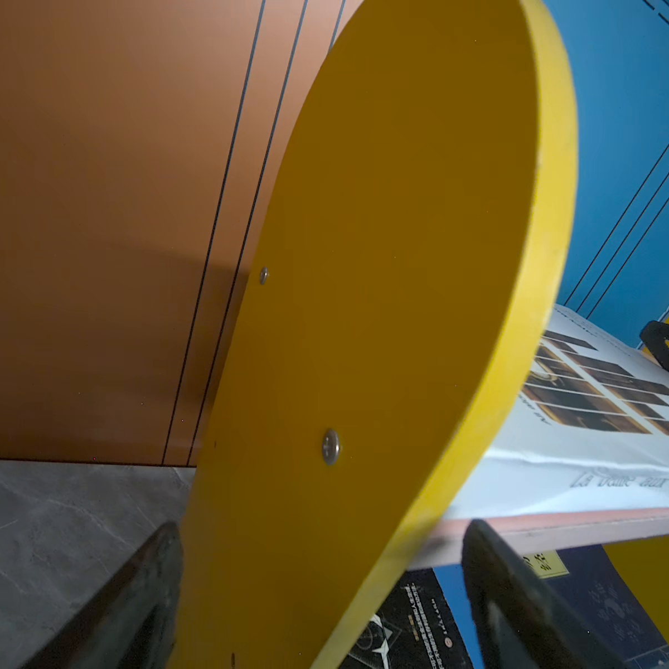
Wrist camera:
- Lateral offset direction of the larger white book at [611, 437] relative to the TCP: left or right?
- right
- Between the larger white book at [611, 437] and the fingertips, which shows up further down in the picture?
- the fingertips
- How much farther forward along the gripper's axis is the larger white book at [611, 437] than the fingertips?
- 4.6 centimetres
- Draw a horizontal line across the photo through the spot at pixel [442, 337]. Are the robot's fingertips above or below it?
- below
